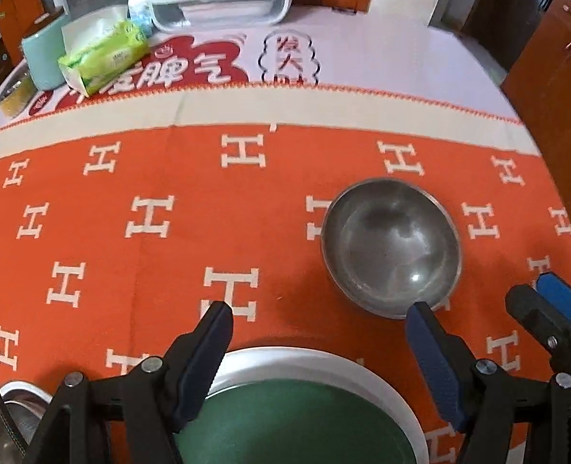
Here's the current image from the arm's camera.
Query: How far is the green tissue pack at (103, 57) from me, looking through this camera? Reply in plain English.
Result: The distance from the camera to the green tissue pack at (103, 57) is 12.5 inches.
Query: I'd like the distance from the camera to the steel bowl at (392, 246). Reply in plain English.
Result: Relative to the camera, the steel bowl at (392, 246) sits at a depth of 9.0 inches.
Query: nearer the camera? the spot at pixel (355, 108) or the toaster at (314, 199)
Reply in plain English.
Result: I don't see any toaster in this image.
